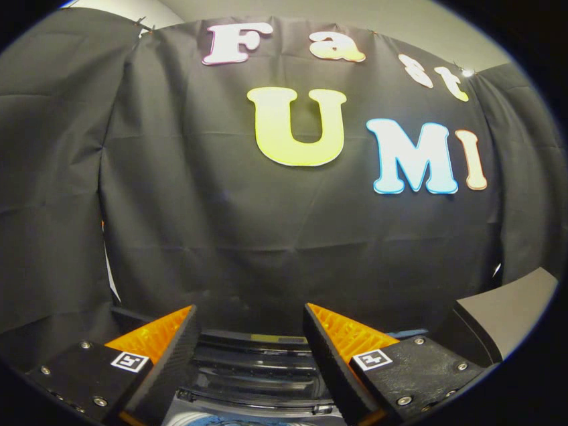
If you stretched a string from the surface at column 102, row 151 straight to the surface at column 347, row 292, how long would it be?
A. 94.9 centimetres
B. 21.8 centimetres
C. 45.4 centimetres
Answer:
A
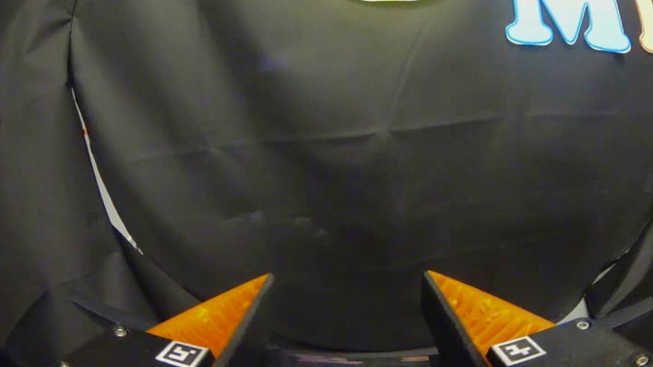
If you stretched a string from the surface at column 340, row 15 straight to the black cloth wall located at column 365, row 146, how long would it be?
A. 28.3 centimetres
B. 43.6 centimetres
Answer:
A
